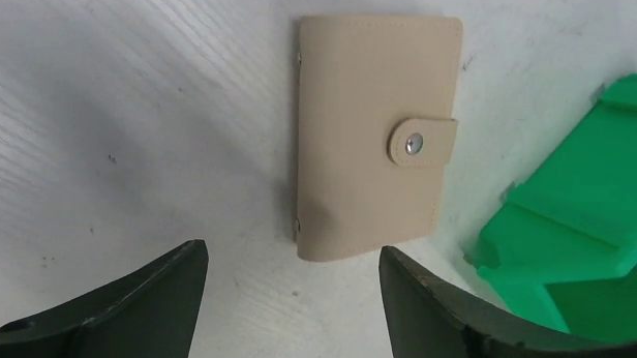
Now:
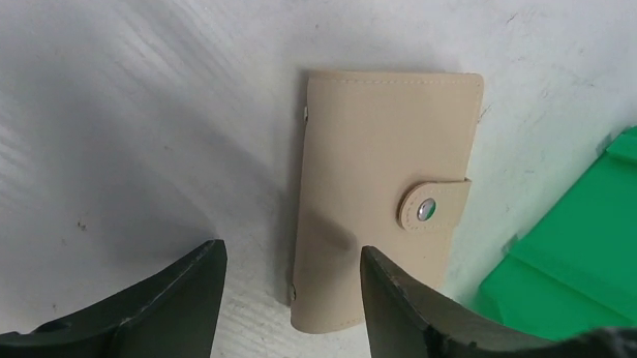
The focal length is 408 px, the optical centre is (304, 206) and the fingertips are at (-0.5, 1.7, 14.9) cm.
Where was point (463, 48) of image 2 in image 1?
out of view
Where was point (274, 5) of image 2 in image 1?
out of view
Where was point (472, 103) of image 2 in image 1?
[452, 45]
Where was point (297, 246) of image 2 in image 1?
[298, 182]
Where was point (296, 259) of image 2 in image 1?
[298, 193]
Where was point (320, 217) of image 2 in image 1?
[318, 155]
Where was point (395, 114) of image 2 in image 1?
[379, 54]
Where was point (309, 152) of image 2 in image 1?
[304, 94]
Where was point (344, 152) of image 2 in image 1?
[335, 90]
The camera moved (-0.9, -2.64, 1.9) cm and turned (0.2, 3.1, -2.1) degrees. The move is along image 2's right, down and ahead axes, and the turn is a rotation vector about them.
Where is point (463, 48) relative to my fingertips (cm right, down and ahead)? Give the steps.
Same point in image 1: out of view, so can't triangulate
Depth by eye ≈ 17.2 cm
Right of the camera = (x - centre x) * depth / focal length = (463 - 304) * 17.2 / 408 = 6.7 cm
Down from the camera = (y - centre y) * depth / focal length = (48 - 206) * 17.2 / 408 = -6.7 cm
Offset = (right, down, depth) - fingertips = (6.7, -6.7, 17.2) - (-0.5, 1.7, 14.9) = (7.2, -8.4, 2.3) cm
If I closed now, would that point be between the fingertips? no
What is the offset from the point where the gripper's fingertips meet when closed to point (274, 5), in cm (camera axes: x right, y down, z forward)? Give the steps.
Same point in image 1: out of view, so can't triangulate
Depth by eye ≈ 13.1 cm
Right of the camera = (x - centre x) * depth / focal length = (274 - 304) * 13.1 / 408 = -1.0 cm
Down from the camera = (y - centre y) * depth / focal length = (5 - 206) * 13.1 / 408 = -6.5 cm
Offset = (right, down, depth) - fingertips = (-1.0, -6.5, 13.1) - (-0.5, 1.7, 14.9) = (-0.5, -8.2, -1.8) cm
If I closed now, would that point be between the fingertips? no
